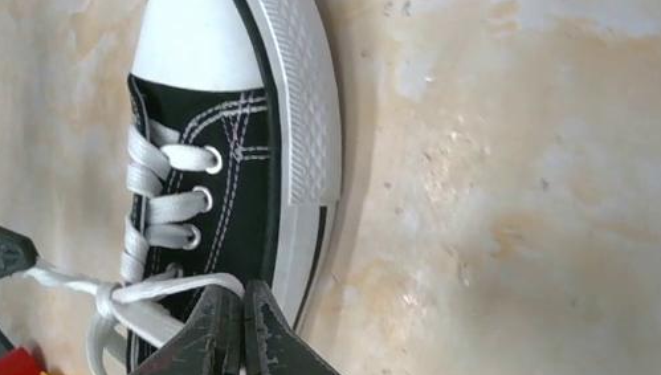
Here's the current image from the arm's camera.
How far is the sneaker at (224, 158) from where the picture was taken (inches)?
7.5
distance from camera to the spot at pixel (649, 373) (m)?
0.142
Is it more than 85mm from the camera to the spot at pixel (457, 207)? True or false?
True
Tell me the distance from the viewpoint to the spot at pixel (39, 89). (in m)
0.358
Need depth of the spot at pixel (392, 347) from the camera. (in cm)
18.8
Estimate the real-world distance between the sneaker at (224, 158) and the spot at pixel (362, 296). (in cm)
6.6
